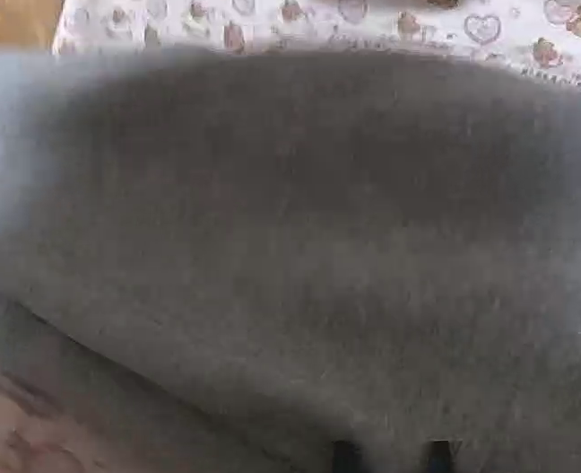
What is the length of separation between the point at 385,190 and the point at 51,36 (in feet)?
3.523

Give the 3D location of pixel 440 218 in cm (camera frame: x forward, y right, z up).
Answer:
(14.9, 4.1, 0.5)

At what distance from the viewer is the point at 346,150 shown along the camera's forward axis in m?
0.173

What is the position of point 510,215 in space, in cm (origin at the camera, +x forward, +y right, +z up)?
(14.5, 6.1, 0.7)

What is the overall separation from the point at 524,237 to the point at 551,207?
0.046 feet

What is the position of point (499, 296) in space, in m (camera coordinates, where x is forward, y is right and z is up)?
(0.132, 0.053, -0.015)

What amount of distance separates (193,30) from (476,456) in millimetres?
613

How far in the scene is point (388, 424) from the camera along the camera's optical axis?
11.7 centimetres

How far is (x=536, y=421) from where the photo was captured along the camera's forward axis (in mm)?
111

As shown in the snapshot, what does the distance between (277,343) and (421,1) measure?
0.442 metres

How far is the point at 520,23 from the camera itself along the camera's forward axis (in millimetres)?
444

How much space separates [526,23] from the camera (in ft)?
1.449

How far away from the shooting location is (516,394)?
0.117 m

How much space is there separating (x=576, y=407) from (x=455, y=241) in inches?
2.16

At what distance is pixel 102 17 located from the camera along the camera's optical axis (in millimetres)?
652

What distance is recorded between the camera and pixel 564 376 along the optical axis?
0.383ft

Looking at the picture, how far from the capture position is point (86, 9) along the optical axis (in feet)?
2.086
